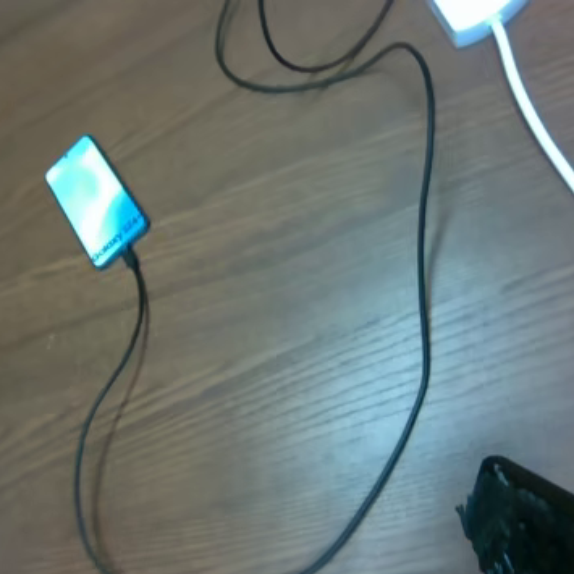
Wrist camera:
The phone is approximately 7.4 cm in width.
